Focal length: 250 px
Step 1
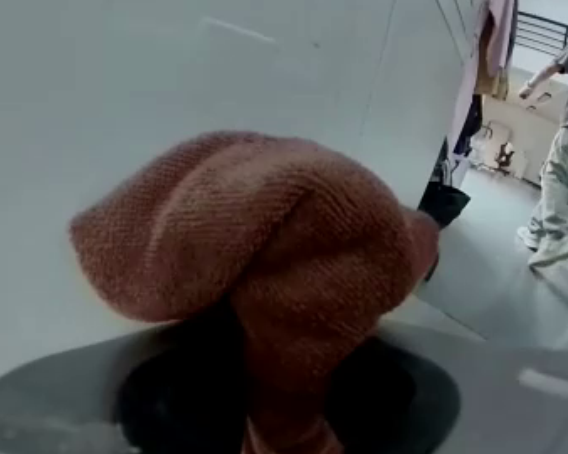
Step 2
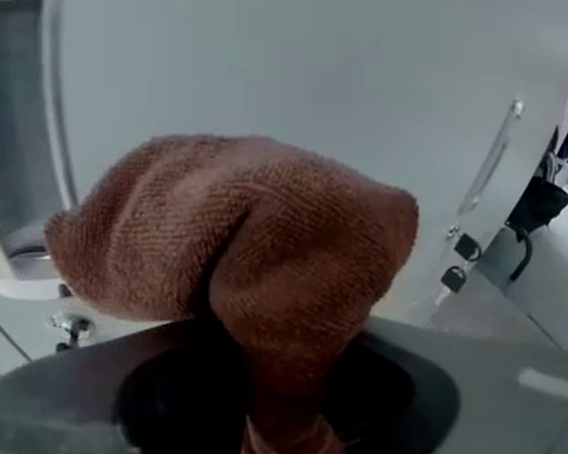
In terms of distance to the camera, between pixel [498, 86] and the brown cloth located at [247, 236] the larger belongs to pixel [498, 86].
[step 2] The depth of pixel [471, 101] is 120 millimetres.
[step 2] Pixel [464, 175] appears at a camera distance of 178 millimetres.
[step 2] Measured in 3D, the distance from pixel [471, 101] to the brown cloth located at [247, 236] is 151 millimetres.
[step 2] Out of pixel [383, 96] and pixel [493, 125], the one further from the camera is pixel [493, 125].
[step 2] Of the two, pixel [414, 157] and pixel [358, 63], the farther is pixel [414, 157].
